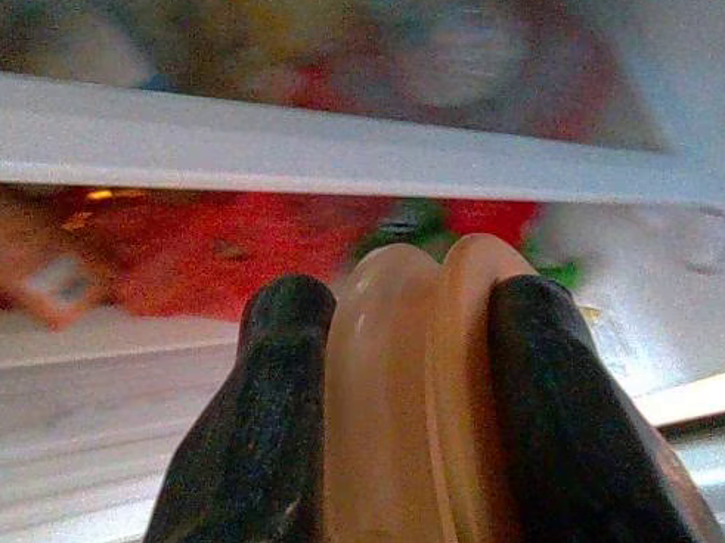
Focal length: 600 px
Q1. Work out whether the spot at <371, 359> or the spot at <554, 450> is the more distant one. Answer in a sentence.
A1. Depth comparison of the spot at <371, 359> and the spot at <554, 450>: the farther is the spot at <371, 359>.

Q2. What is the distance between the camera and the spot at <641, 365> (millimeters)? Answer in a sentence.
A2. Along the camera's viewing axis, the spot at <641, 365> is 362mm out.

Q3. From the camera's point of view, is the spot at <696, 177> or the spot at <389, 381> farther away? Answer in a sentence.
A3. Of the spot at <389, 381> and the spot at <696, 177>, the one with the larger depth is the spot at <696, 177>.

Q4. How far is the spot at <554, 450> located from the spot at <389, 381> (millimeters)? Answer in a sentence.
A4. The spot at <554, 450> and the spot at <389, 381> sit about 25mm from each other.

